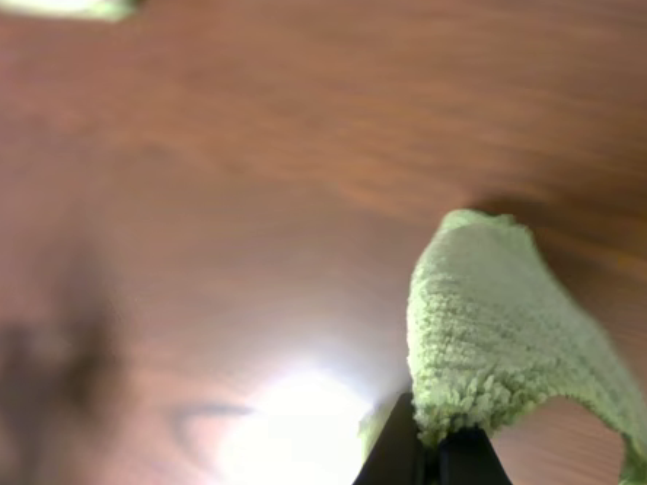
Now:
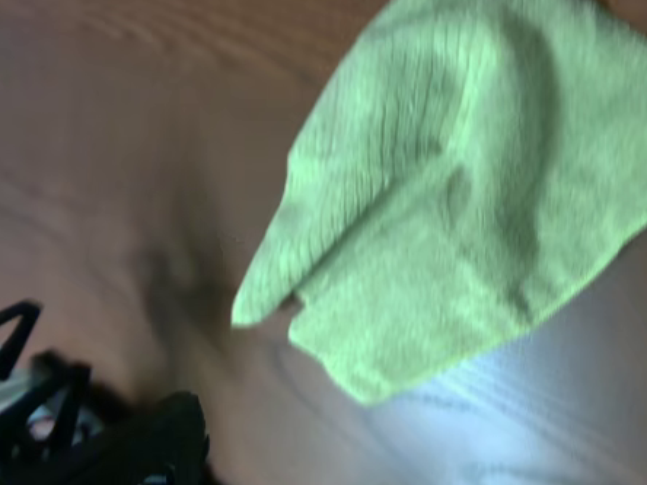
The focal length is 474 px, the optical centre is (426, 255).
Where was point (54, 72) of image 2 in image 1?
out of view
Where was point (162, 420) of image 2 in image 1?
on the gripper
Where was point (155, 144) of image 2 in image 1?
[46, 218]
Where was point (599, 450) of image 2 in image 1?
hidden
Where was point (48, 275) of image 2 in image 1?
out of view
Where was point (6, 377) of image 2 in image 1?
out of view
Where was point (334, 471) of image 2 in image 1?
out of view
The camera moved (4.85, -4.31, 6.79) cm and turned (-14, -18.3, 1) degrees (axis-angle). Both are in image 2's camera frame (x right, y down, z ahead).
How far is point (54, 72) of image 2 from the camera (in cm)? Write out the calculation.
Match in image 1: out of view, so can't triangulate
Depth by eye ~ 49.7 cm
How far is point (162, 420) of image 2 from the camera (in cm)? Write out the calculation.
Match in image 1: it moves with the camera, so can't triangulate
Depth by eye ~ 8.3 cm
